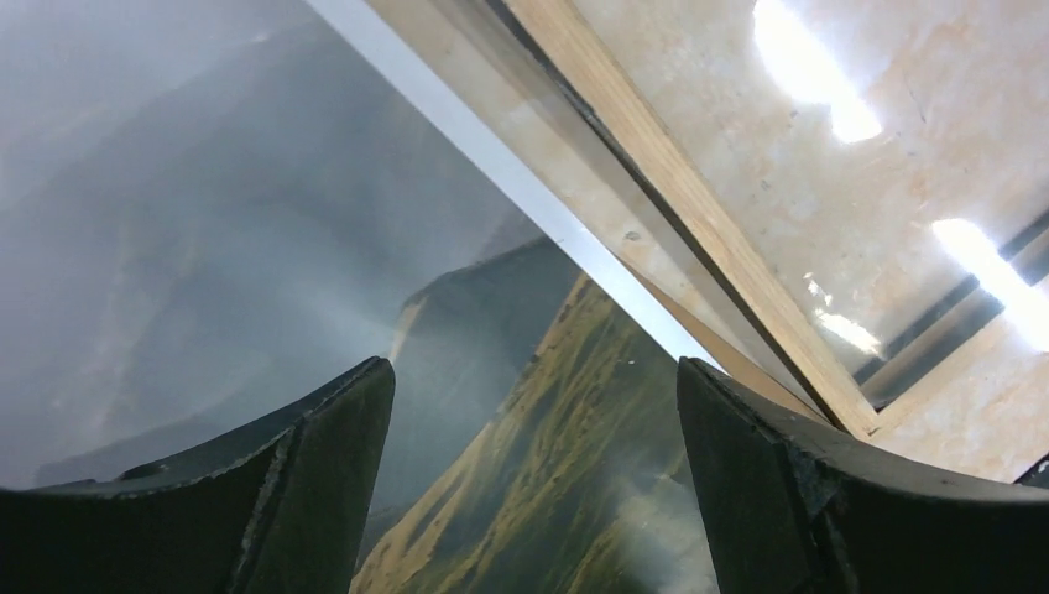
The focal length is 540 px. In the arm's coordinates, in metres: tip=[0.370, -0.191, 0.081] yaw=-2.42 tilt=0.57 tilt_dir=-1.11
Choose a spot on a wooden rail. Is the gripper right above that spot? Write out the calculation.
Wooden rail: pixel (693, 236)
Where the gripper would land: (506, 294)
Offset right in the picture ≈ 0.077 m
Offset up in the picture ≈ 0.020 m
Picture right, in the arm's axes = (cos(yaw), sin(yaw)) = (cos(-2.42), sin(-2.42)) = (-0.751, -0.661)
Picture up, in the arm's axes = (-sin(yaw), cos(yaw)) = (0.661, -0.751)
Move = offset right * picture right + offset up * picture up = 0.077 * (-0.751, -0.661) + 0.020 * (0.661, -0.751) = (-0.045, -0.066) m
New position = tip + move = (0.370, -0.191) + (-0.045, -0.066) = (0.325, -0.257) m
Distance to move = sqrt((-0.045)^2 + (-0.066)^2) = 0.080 m
Lined up (within 0.02 m)? 0.080 >= 0.02, so no
